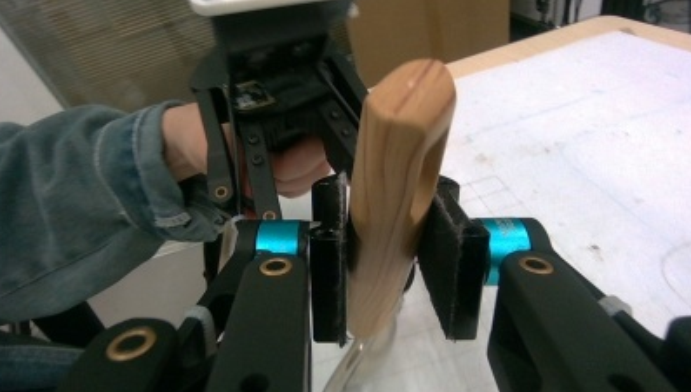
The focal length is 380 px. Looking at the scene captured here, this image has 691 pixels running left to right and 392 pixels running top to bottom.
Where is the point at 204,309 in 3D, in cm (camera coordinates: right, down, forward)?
(-2.5, 2.0, 6.8)

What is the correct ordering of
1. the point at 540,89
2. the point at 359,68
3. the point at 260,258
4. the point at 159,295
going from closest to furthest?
the point at 260,258, the point at 540,89, the point at 159,295, the point at 359,68

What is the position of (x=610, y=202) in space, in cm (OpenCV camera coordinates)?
(18.9, 0.5, 27.0)

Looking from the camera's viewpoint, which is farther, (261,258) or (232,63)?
(232,63)

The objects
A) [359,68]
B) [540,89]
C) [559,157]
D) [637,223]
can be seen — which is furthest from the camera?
[359,68]

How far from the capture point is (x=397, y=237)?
8.7 centimetres

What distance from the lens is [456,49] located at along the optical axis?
178.6cm

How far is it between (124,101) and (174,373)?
284.7 cm

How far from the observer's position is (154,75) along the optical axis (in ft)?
7.825

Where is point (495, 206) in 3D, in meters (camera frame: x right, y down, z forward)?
(0.117, 0.008, 0.297)

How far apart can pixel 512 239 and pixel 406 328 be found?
0.173m

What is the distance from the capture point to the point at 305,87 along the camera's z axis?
17.1 cm

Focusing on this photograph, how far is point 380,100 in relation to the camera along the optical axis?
0.072 meters

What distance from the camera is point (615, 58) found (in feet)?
1.400

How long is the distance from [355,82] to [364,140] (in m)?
0.111

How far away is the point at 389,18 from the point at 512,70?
4.479 ft

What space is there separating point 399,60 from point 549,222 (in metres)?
1.658

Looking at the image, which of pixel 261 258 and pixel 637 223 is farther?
pixel 637 223

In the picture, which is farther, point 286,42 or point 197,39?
point 197,39

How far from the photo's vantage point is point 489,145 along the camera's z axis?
0.360 meters

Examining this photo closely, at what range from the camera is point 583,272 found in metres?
0.233

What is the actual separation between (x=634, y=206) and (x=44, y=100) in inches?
107.76

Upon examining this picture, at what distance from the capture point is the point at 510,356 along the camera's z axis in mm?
70
